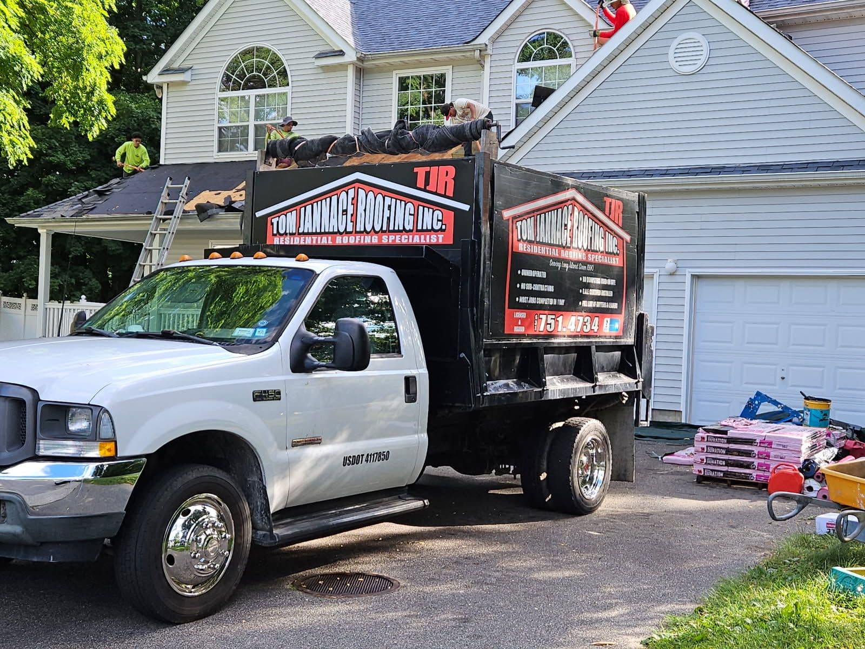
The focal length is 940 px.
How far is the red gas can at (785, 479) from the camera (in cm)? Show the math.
Endpoints: (768, 479), (803, 479)
Real size ≈ 29.3 cm
Size in pixels = 803 - 768 = 35 px
Depth = focal length * real size / size in pixels = 940 * 29.3 / 35 = 786.9 cm
